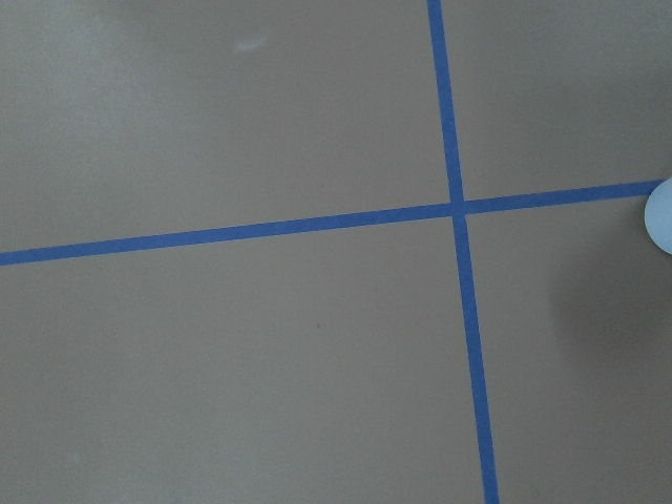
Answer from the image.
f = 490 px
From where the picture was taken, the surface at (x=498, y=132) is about 35.9 cm away.
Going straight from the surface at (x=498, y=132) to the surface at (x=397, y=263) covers 12.1 cm.
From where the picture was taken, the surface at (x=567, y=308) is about 35.2 cm away.
